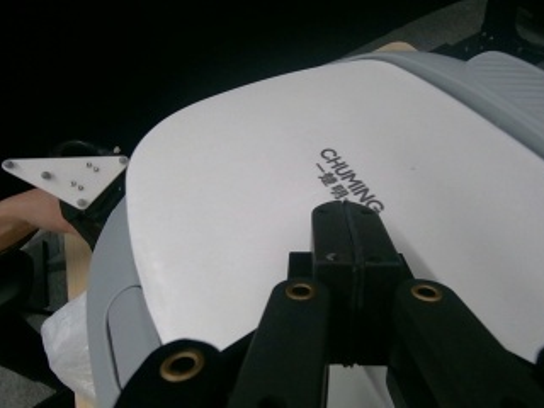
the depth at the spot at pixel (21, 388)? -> Around 122.4cm.
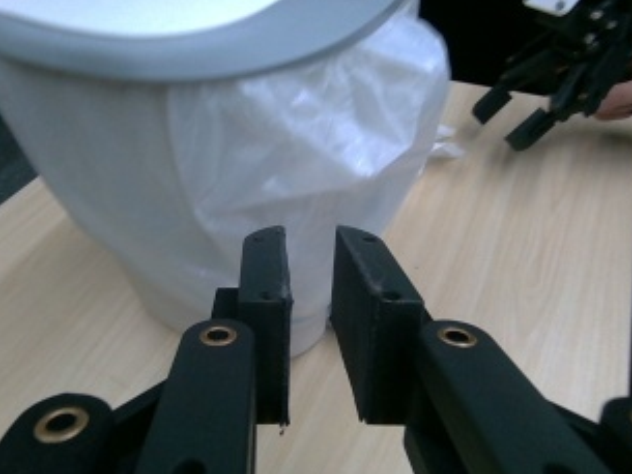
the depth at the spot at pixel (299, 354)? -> Around 35.1cm.
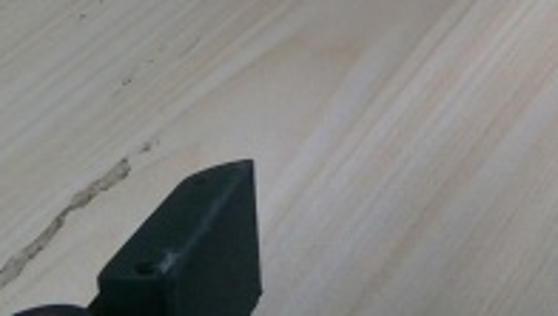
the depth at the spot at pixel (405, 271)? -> Around 14.1cm.
